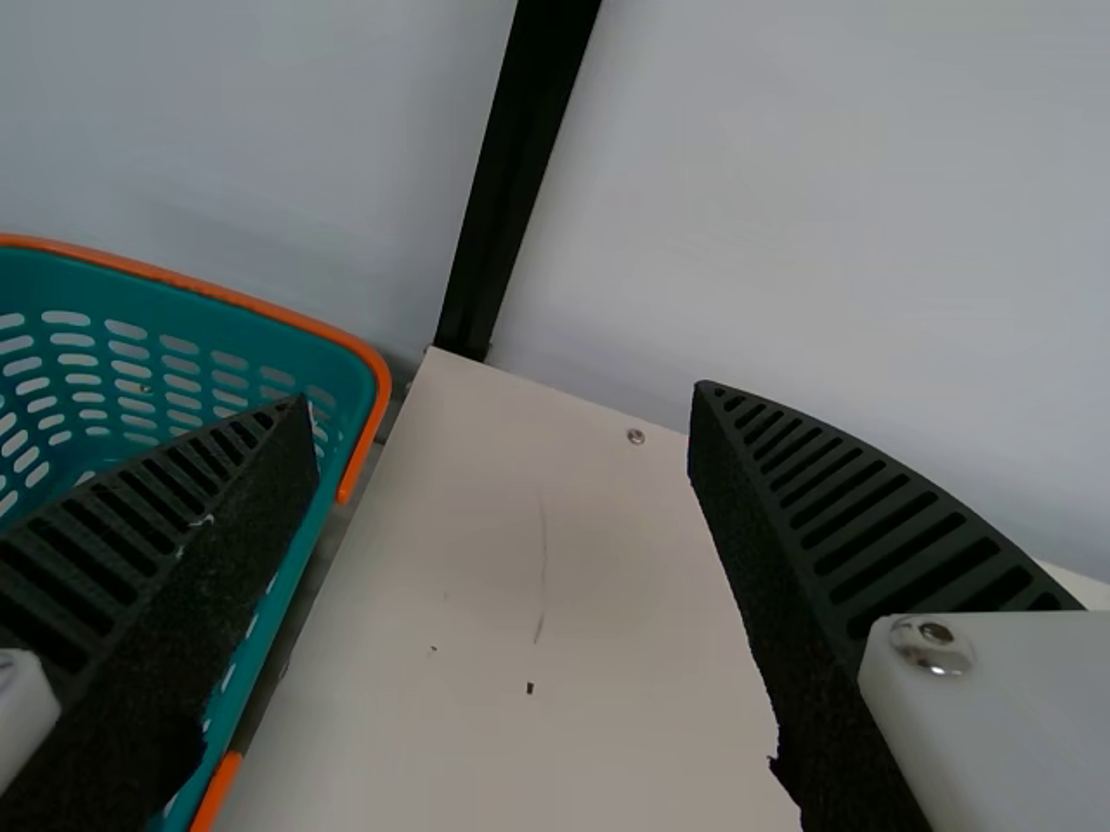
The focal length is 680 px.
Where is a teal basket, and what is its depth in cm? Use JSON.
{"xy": [219, 299], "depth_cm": 46.8}
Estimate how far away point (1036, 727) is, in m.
0.060
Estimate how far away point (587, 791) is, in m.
0.376
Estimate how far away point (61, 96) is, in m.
0.497
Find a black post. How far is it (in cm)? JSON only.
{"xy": [519, 155], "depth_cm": 43.4}
